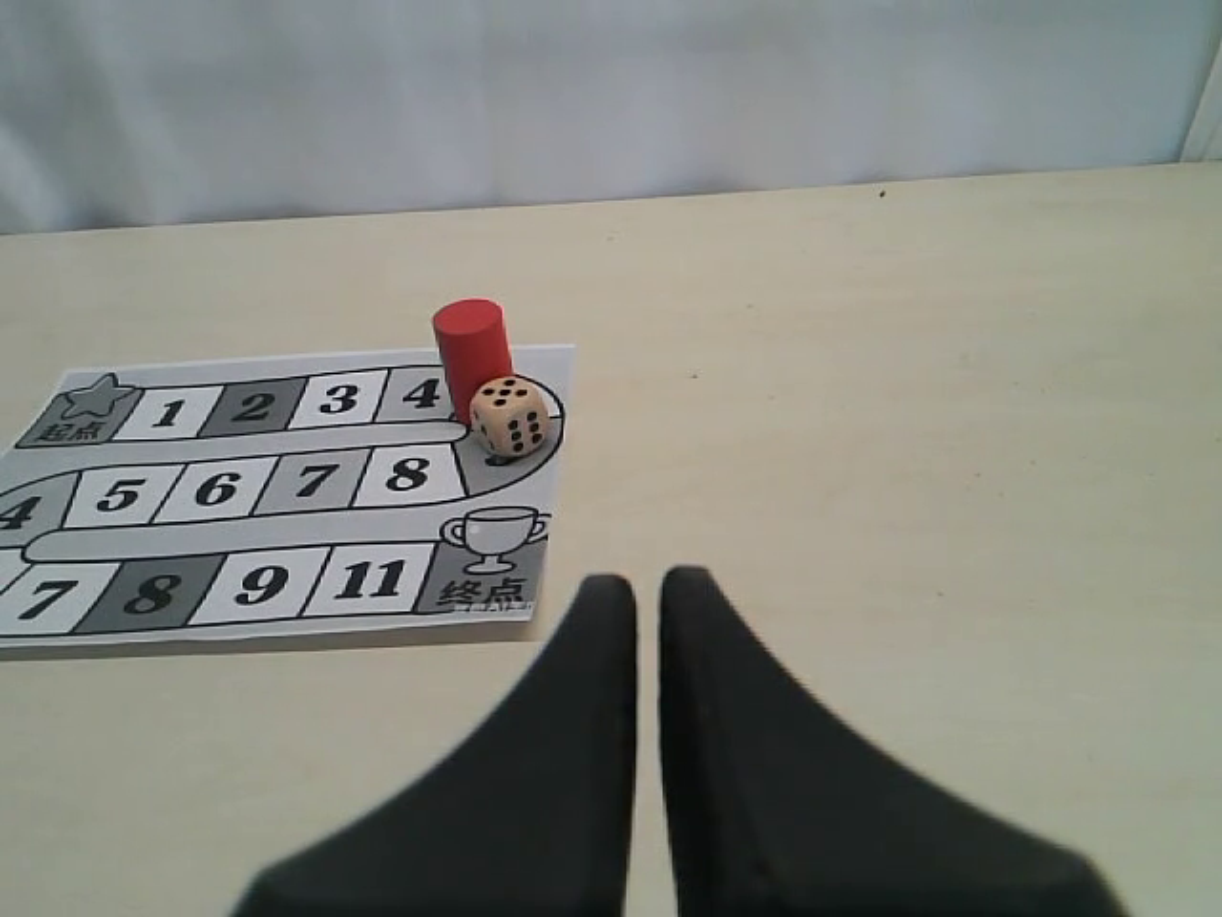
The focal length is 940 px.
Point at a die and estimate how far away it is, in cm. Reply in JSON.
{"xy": [510, 421], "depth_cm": 43.6}
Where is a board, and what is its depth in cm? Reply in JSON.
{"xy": [277, 495], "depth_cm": 44.2}
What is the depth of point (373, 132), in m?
0.674
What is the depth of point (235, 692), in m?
0.351
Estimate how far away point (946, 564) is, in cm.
36.6
